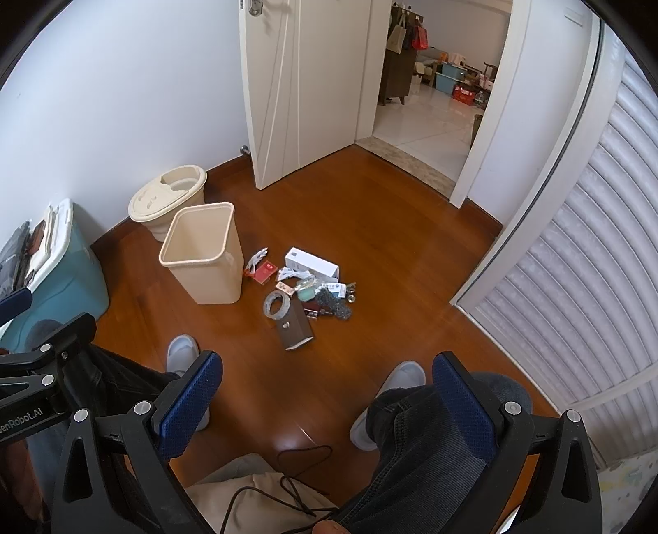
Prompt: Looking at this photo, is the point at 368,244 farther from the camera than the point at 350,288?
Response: Yes.

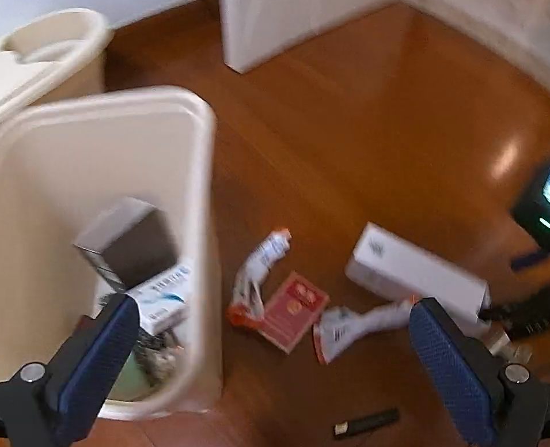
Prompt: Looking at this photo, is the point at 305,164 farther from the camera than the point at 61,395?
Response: Yes.

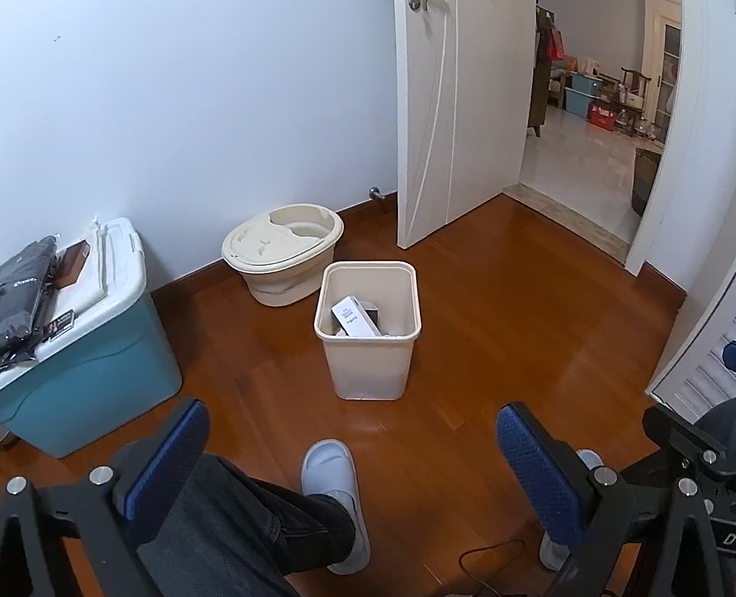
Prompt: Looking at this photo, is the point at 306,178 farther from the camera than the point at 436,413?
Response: Yes.

